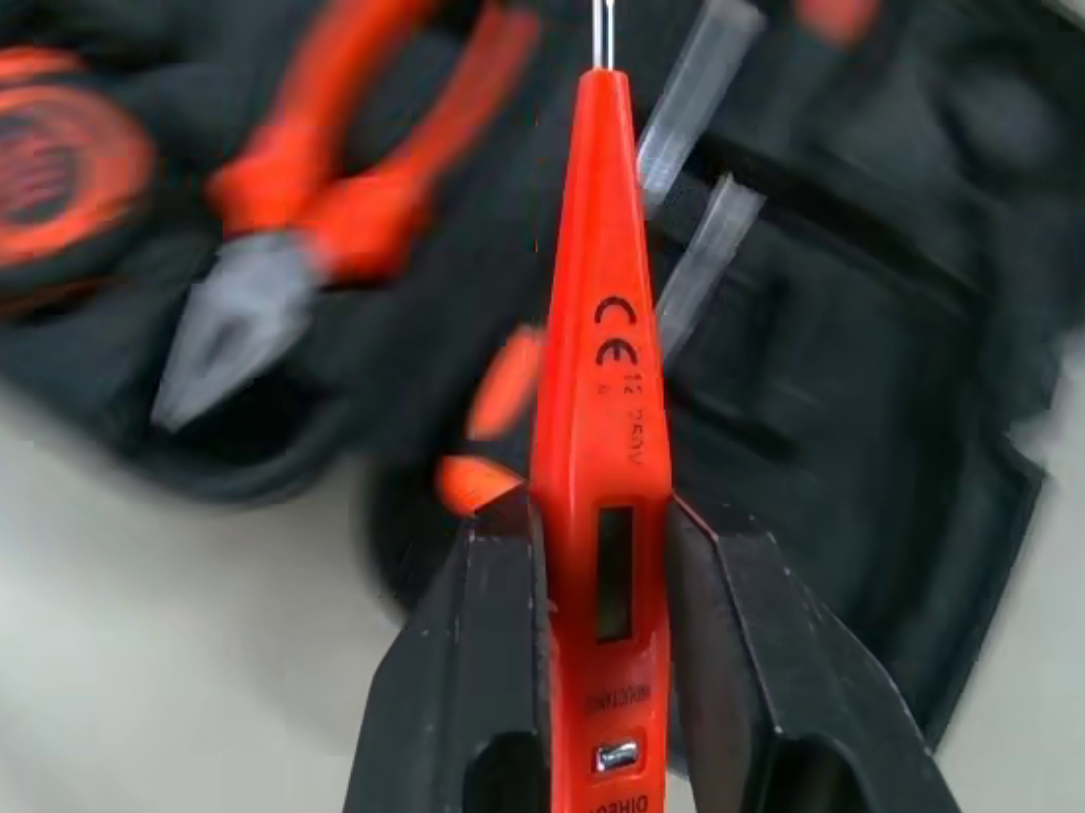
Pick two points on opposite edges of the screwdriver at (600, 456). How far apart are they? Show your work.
True size ≈ 1.6 cm
Endpoints: (532, 456), (668, 456)
Apparent size = 668 - 532 = 136 px
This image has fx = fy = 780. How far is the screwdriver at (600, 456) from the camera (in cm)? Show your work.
Distance from the camera = focal length * true size / apparent size = 780 * 1.6 / 136 = 9.2 cm
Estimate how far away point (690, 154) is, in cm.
20.2
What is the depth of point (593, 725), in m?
0.096
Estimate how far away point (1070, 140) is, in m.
0.223
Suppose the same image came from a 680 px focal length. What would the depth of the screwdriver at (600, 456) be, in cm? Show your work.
Distance from the camera = focal length * true size / apparent size = 680 * 1.6 / 136 = 8.0 cm
